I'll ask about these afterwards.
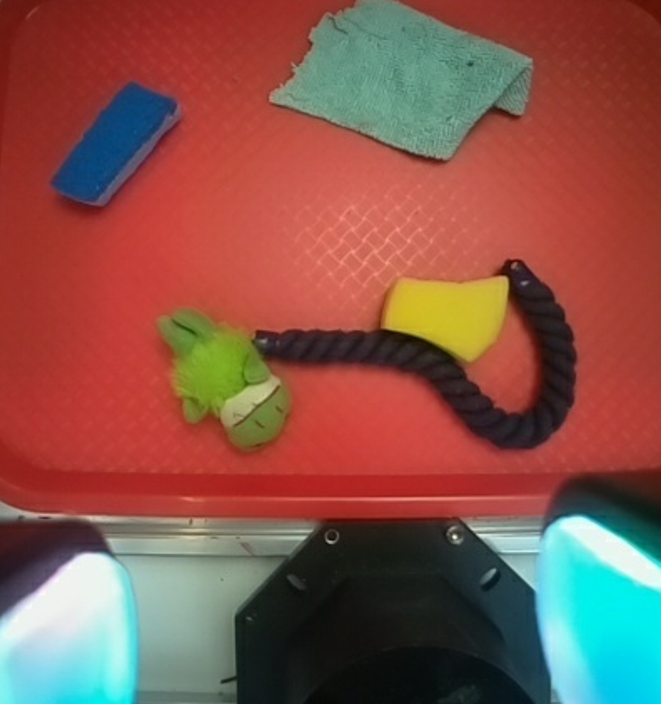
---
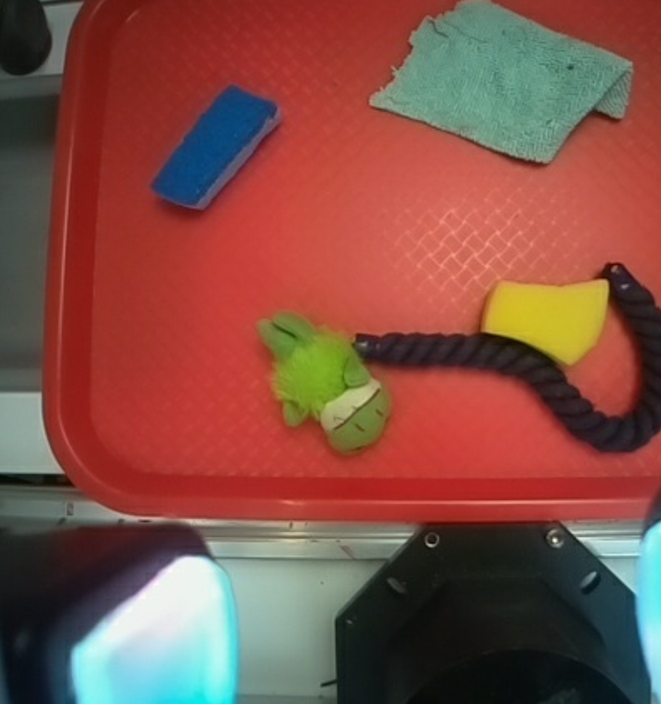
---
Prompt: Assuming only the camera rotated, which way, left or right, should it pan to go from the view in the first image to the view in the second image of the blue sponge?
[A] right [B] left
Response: B

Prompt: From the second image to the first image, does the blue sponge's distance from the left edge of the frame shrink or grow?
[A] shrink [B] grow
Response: A

